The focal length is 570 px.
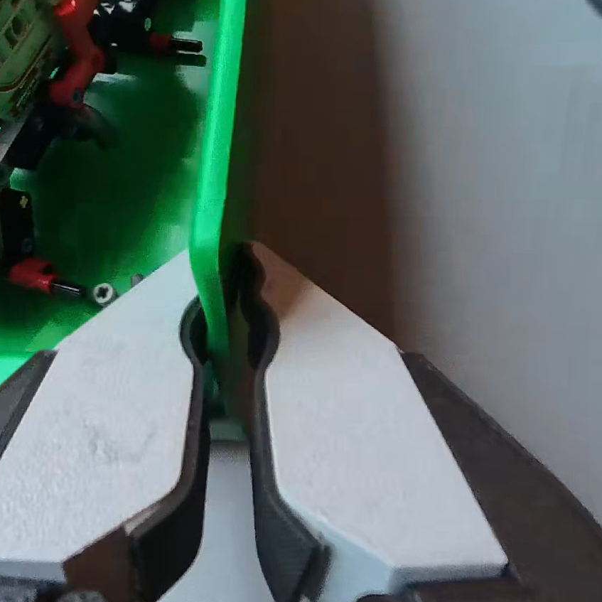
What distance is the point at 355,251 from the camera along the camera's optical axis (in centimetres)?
19.9

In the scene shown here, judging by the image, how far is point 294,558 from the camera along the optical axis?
0.072 meters

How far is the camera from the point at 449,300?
0.626 ft

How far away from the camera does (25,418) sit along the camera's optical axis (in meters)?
0.078

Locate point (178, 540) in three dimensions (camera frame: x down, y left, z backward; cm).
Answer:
(3.0, 1.6, -7.1)

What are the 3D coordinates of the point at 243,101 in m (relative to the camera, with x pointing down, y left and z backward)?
(-0.044, 0.013, -0.126)

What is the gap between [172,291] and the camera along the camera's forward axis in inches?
4.26

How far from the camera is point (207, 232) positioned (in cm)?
9.5

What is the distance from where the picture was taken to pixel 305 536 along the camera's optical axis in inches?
2.72

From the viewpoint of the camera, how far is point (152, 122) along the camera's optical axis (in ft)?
0.711

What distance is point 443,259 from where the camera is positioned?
19.6cm
